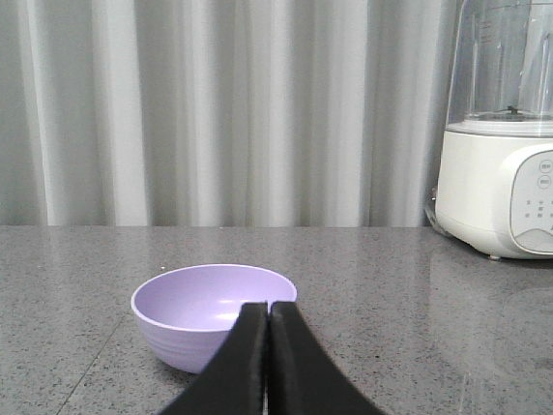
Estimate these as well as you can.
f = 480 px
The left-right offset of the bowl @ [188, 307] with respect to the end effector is 7 centimetres to the left.
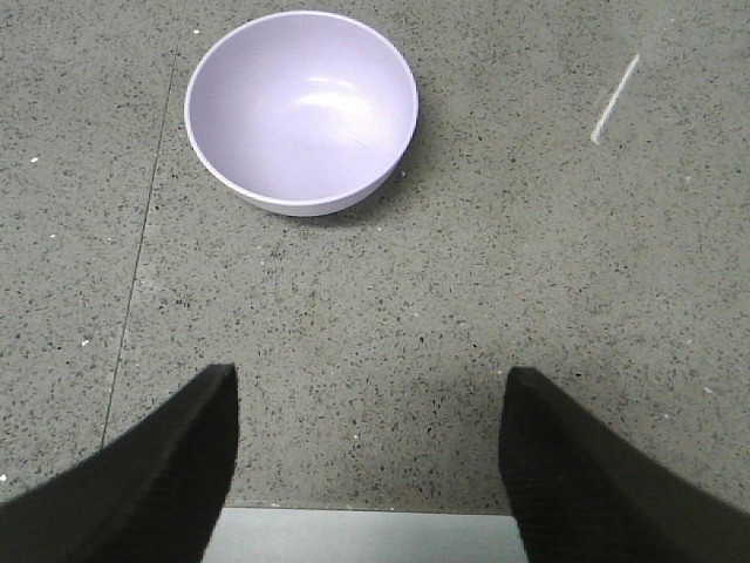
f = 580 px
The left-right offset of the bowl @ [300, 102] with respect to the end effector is 4 centimetres to the left.
